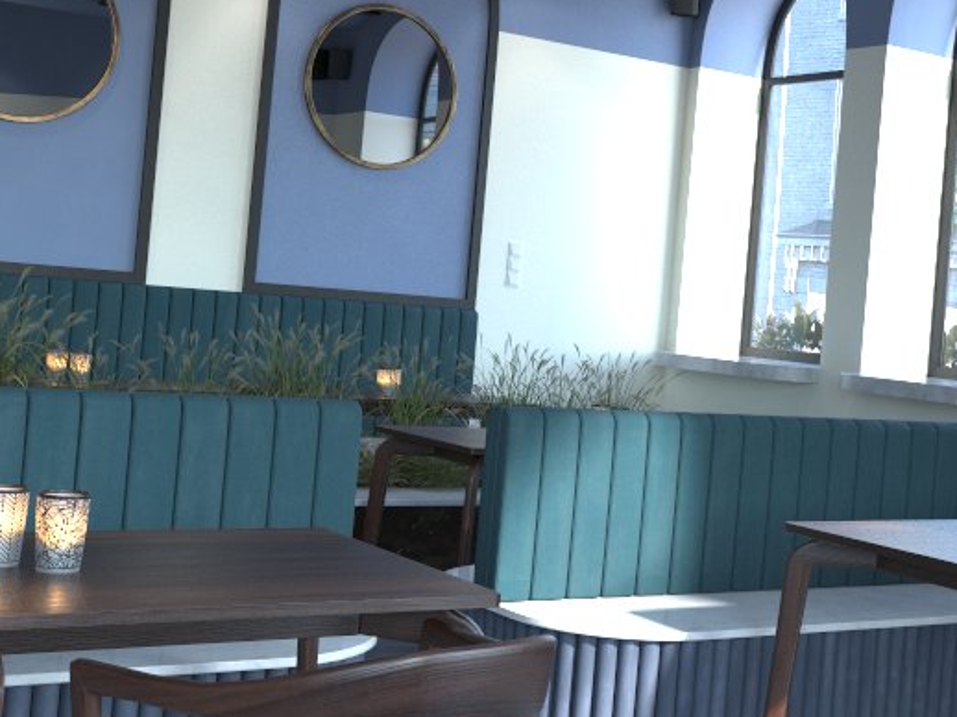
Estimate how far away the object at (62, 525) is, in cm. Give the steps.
Endpoints: (64, 489), (58, 573)
Real size ≈ 12.8 cm
Size in the image = √((64 − 58)² + (573 − 489)²) = 84 px
Focal length ≈ 1640 px
Distance = focal length × real size ÷ size in the image = 1640 × 12.8 ÷ 84 = 249.9 cm
